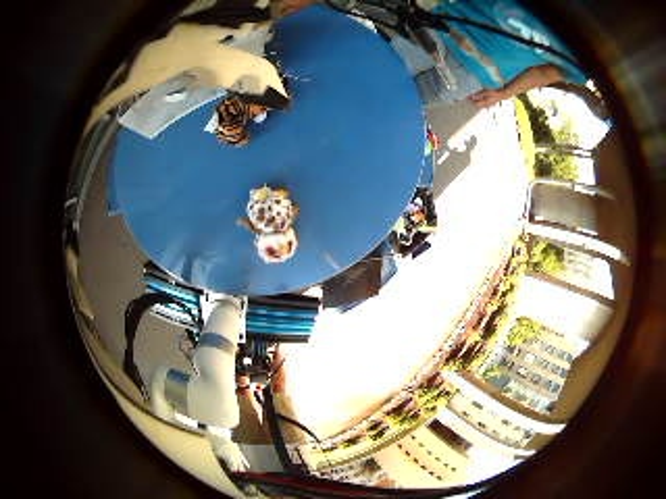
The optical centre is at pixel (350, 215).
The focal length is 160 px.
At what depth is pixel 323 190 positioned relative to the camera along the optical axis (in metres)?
0.379

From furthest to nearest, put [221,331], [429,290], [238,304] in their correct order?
[429,290], [238,304], [221,331]

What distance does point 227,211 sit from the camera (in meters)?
0.293

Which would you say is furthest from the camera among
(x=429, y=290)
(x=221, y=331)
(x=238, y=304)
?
(x=429, y=290)

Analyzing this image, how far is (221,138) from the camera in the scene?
0.723 feet

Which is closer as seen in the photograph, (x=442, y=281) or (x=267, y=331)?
(x=267, y=331)

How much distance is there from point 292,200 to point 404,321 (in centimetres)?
214.9

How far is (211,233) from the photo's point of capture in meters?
0.283

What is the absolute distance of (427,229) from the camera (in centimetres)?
122.8

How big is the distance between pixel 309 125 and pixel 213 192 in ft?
0.889

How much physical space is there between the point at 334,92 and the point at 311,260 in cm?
46.1

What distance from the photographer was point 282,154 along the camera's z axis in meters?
0.321

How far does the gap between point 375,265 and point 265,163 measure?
0.714 metres

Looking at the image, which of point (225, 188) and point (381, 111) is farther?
point (381, 111)

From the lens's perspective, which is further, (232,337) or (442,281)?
(442,281)

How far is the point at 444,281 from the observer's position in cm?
211.4

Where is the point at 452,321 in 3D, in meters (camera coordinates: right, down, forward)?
(2.290, 1.964, 2.665)

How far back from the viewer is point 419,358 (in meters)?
2.358

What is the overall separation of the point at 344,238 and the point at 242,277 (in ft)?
0.930

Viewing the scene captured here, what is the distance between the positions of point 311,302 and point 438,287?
2262 mm

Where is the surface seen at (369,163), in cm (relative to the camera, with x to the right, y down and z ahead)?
(6.4, -19.0, 41.8)

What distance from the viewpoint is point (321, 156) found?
14.20 inches

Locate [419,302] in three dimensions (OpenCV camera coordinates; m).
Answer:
(0.983, 0.978, 1.894)
